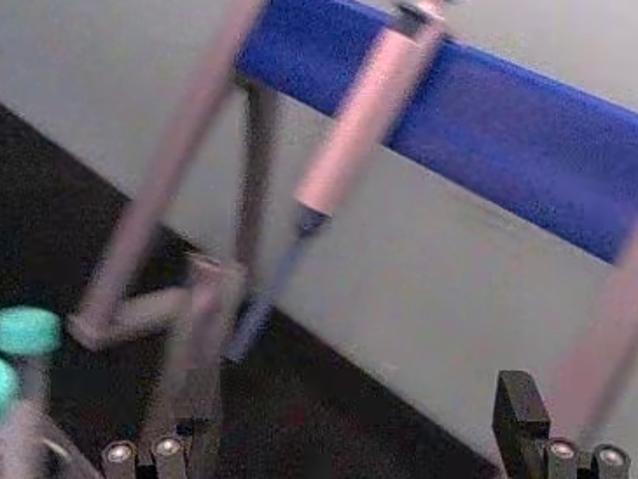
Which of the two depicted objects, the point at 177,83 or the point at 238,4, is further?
the point at 177,83

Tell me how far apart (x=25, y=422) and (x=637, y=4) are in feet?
1.289

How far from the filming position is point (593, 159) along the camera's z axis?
0.318 metres

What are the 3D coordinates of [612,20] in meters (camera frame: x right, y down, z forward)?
(0.181, -0.135, 0.410)

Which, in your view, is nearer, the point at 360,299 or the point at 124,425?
the point at 124,425

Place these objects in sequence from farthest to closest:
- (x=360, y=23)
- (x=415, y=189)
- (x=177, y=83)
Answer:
1. (x=177, y=83)
2. (x=415, y=189)
3. (x=360, y=23)

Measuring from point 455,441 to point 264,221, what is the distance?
233 millimetres

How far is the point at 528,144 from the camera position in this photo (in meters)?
0.335

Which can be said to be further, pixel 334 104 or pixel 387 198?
pixel 387 198

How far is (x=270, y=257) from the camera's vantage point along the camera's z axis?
597 mm

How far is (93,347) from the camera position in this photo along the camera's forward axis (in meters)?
0.464

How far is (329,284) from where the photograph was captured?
56.8 centimetres

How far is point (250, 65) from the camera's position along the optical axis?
1.384ft

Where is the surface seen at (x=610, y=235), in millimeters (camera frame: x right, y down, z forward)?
(133, -2, 312)

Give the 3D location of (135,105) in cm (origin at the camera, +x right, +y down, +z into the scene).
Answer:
(-18.2, -13.3, 67.6)

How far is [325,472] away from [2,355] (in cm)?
21.4

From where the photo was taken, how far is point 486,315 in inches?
19.47

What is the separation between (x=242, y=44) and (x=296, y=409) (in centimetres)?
24.7

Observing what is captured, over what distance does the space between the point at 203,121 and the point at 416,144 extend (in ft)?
0.479

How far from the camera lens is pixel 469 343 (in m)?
0.506

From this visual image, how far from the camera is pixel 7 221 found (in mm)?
578

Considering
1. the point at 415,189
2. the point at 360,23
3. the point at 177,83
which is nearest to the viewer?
the point at 360,23

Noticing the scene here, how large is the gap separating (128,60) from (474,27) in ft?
1.196
